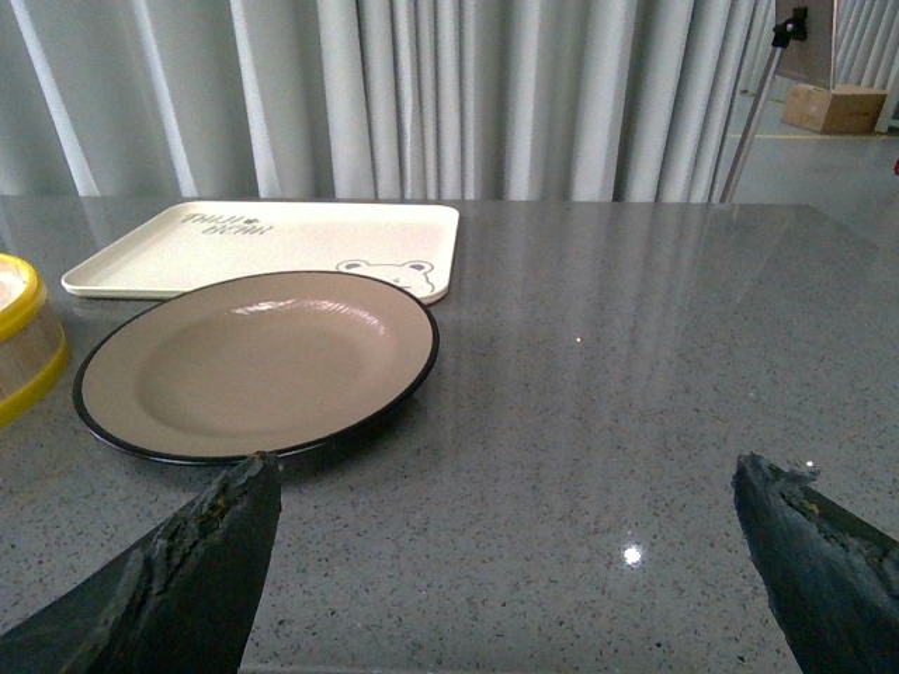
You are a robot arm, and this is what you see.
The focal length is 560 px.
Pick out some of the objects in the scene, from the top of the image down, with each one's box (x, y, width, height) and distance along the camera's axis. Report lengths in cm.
- grey curtain: [0, 0, 754, 201]; 74.7 cm
- white rectangular tray: [62, 201, 397, 102]; 64.1 cm
- beige plate: [73, 271, 365, 192]; 39.6 cm

